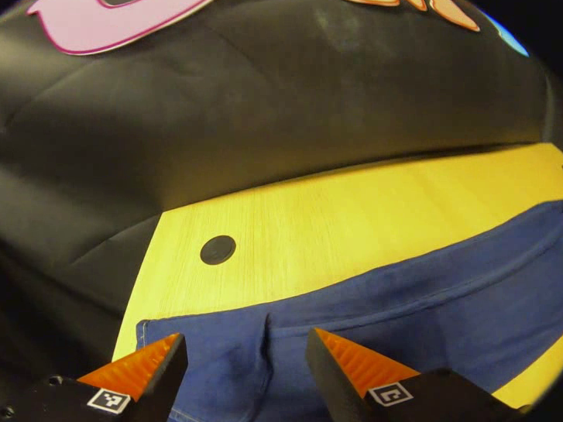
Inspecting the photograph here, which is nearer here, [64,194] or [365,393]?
[365,393]

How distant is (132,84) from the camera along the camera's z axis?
0.805 feet

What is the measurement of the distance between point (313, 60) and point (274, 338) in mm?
357

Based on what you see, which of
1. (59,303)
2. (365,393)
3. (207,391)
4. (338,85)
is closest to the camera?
(365,393)

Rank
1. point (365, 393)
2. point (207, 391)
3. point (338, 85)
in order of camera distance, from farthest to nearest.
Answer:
point (338, 85) → point (207, 391) → point (365, 393)

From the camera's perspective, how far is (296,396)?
0.504 feet

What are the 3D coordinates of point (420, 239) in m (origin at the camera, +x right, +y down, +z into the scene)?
(0.173, 0.034, 0.271)

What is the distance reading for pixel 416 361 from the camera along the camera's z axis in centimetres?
15.1

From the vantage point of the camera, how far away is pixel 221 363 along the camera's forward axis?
191mm

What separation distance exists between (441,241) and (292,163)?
0.247m

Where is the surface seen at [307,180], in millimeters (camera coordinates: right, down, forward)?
(45, -58, 414)

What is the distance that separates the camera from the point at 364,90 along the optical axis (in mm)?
288

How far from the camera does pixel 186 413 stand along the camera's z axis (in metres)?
0.145

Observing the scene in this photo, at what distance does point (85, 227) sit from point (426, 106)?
0.672 meters

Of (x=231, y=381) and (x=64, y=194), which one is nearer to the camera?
(x=231, y=381)

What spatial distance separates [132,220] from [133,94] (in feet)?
0.905

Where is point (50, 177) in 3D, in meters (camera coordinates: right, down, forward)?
(-0.411, -0.087, 0.302)

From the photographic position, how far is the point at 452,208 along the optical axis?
29.6 cm

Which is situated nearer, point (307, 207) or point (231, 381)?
point (231, 381)

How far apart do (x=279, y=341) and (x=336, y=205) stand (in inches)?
8.81

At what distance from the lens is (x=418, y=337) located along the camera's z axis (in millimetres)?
169

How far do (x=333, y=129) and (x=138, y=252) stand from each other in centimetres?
46.9

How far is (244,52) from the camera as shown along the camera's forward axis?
0.240 m
